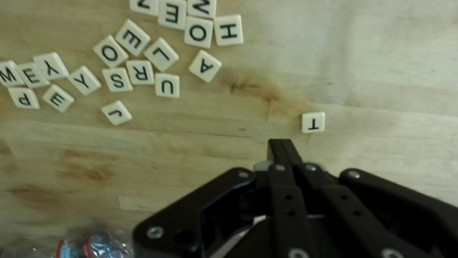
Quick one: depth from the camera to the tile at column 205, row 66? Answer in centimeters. The distance between the lens and the tile at column 205, row 66 is 19.8 centimeters.
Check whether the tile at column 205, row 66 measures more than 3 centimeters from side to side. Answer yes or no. No
